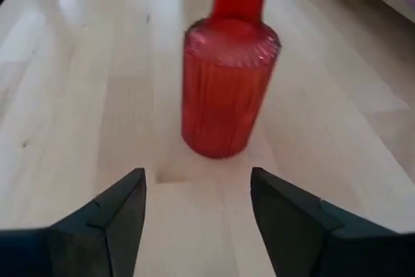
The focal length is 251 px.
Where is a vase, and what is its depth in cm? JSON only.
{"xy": [230, 85], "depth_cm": 14.9}
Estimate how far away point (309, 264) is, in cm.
6.7
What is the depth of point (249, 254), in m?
0.15
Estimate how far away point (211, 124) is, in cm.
17.5
